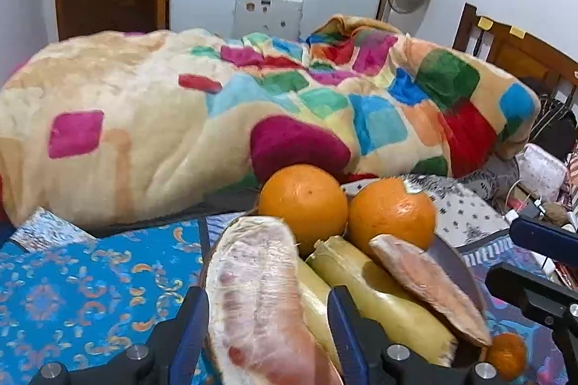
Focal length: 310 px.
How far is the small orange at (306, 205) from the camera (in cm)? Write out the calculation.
Physical span ~ 5.9 cm
Opposite edges: (274, 173), (336, 235)
Span in the image = sqrt((336 - 274)**2 + (235 - 173)**2) = 88 px
Distance = focal length * physical span / span in the image = 310 * 5.9 / 88 = 20.8 cm
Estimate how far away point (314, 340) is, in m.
0.140
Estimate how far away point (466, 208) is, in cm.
27.8
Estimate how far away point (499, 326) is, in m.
0.184
